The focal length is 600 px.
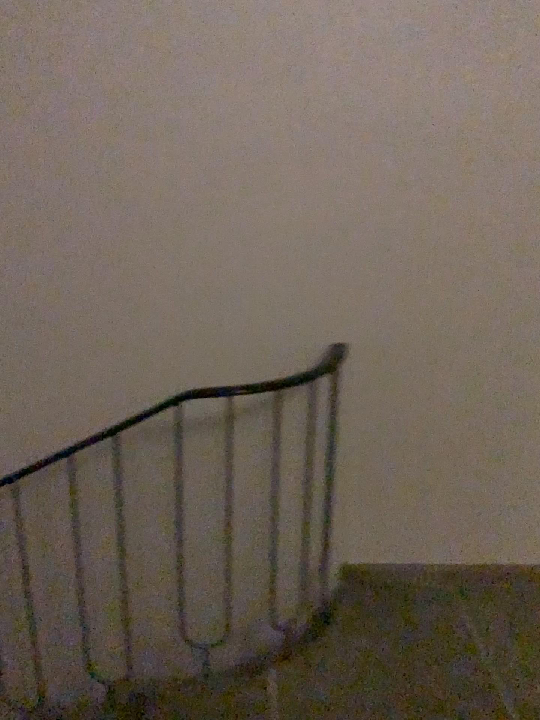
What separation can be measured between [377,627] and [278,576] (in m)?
0.42

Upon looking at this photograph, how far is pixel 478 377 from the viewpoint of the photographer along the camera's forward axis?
202 cm

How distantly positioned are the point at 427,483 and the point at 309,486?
0.42 meters

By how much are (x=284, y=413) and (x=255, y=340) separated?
28 centimetres

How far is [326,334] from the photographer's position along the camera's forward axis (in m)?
1.97

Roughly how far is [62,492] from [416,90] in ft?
5.74

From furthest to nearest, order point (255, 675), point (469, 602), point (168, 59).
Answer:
point (469, 602)
point (255, 675)
point (168, 59)

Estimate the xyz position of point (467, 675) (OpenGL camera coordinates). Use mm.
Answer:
(595, -970, -1803)

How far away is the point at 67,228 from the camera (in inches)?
72.6

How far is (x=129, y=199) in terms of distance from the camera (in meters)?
1.82

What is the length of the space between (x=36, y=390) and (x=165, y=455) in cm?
48

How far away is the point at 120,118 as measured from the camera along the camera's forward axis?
5.75ft

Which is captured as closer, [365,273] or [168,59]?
[168,59]

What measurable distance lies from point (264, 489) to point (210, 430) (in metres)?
0.29

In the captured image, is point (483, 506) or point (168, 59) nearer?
point (168, 59)

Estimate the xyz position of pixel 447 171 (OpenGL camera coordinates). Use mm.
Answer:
(539, 546, -1815)

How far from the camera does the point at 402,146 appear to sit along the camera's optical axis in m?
1.79

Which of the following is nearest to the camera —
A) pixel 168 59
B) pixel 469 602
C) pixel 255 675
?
pixel 168 59

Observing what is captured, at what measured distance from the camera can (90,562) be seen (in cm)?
220

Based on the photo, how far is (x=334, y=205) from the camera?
184 centimetres

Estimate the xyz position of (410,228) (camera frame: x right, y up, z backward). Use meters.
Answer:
(0.44, 0.39, -1.86)

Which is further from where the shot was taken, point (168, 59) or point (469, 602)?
point (469, 602)

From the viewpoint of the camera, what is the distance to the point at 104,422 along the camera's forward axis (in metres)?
2.05
